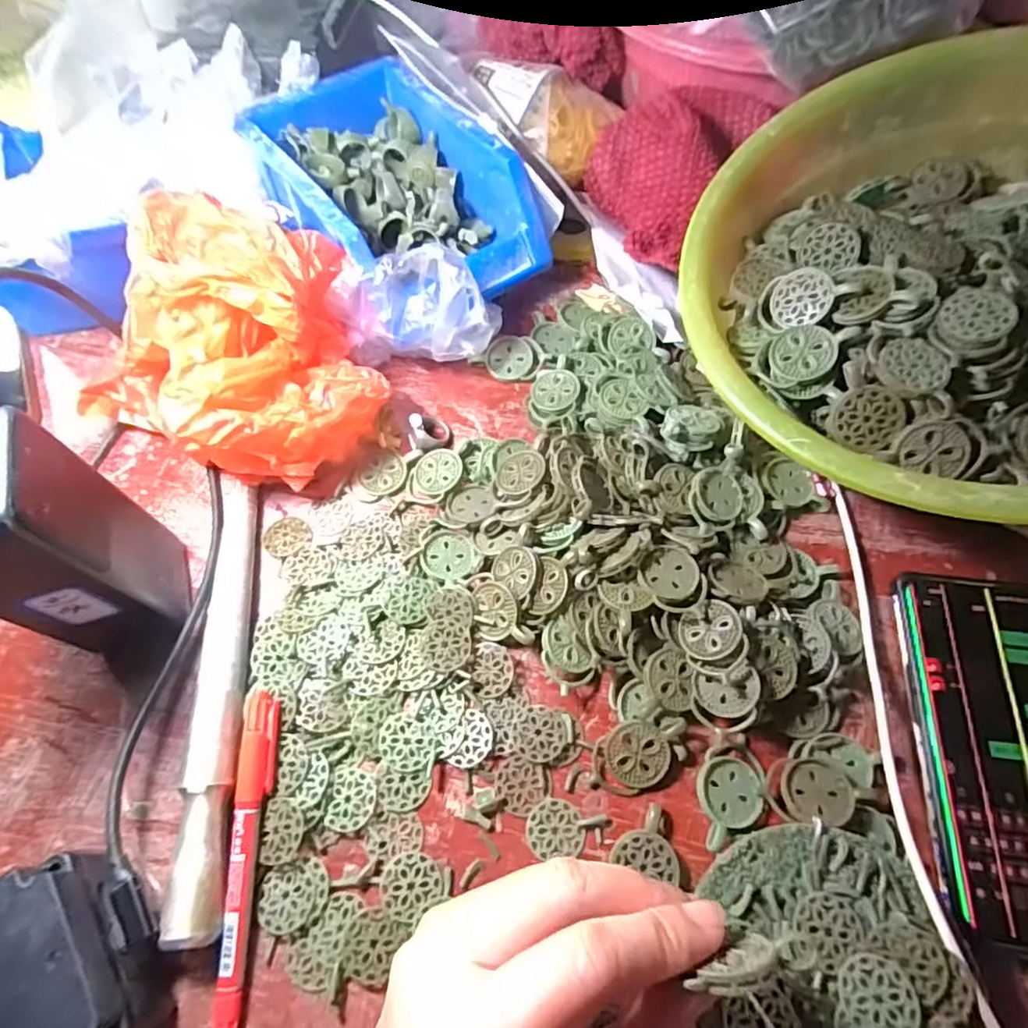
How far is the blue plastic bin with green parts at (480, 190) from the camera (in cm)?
38.6
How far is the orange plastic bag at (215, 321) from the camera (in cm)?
33.4
